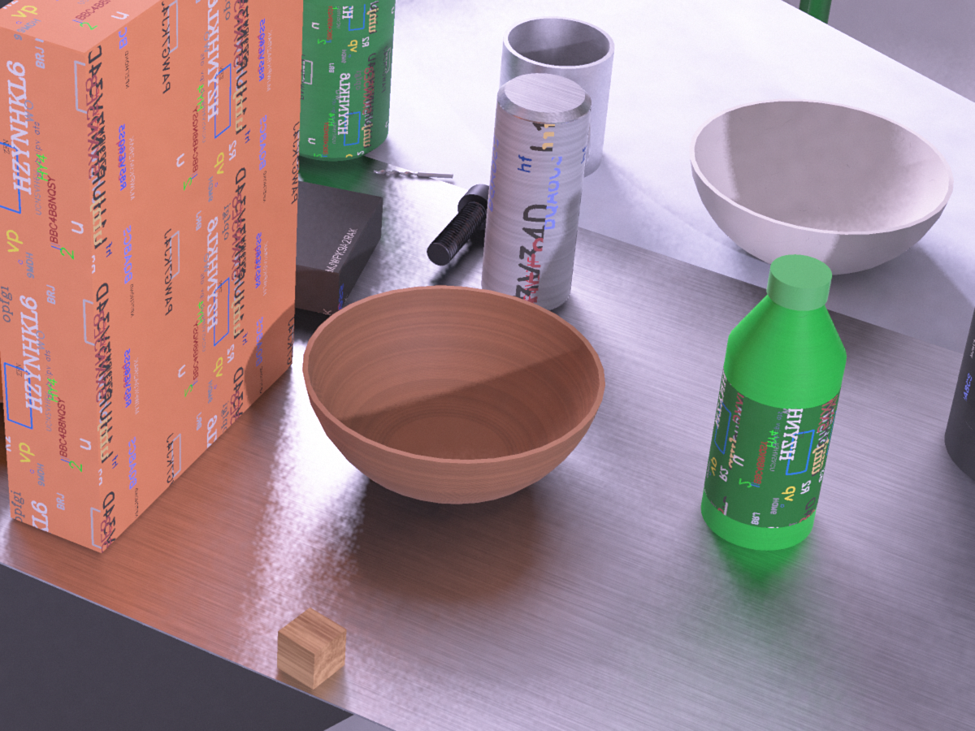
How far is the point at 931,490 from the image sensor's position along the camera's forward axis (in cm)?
122.1

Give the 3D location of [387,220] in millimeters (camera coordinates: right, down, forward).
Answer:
(-61, -89, 1402)

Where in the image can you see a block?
(311,648)

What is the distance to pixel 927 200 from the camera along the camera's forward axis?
1.41 meters

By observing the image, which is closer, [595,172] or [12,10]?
[12,10]

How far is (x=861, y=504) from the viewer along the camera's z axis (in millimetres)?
1207

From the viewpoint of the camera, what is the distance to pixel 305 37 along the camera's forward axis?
1401 millimetres

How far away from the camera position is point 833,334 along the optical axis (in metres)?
1.12

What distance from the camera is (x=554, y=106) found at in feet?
4.13

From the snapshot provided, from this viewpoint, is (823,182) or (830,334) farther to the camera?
(823,182)

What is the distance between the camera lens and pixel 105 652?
191.2 cm

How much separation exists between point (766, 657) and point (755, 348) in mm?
150

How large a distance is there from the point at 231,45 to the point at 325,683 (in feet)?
1.00

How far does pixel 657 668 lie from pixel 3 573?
32.75 inches

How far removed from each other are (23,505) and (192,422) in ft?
0.32

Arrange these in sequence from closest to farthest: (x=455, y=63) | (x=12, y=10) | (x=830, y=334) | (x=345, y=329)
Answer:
(x=12, y=10) → (x=830, y=334) → (x=345, y=329) → (x=455, y=63)

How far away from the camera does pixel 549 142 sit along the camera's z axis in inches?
49.56

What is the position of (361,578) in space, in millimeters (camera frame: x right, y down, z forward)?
(-62, 105, 1130)
